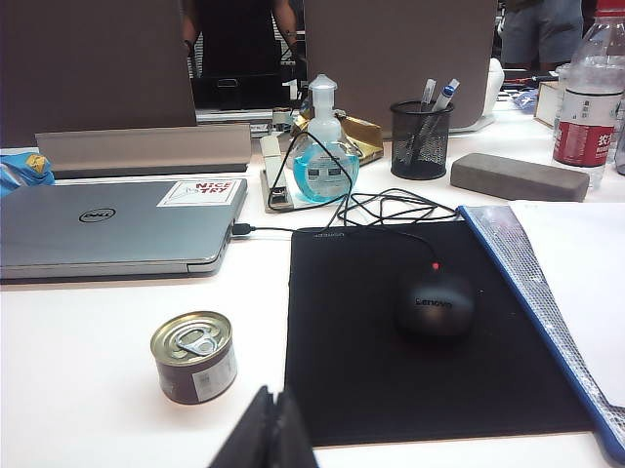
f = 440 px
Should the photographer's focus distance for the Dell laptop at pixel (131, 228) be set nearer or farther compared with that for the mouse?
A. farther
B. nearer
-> A
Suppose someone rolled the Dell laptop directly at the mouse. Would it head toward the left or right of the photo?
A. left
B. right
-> B
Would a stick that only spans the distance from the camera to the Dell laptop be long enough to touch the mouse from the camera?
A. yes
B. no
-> A
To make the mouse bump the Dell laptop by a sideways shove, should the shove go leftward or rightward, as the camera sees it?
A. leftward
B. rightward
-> A
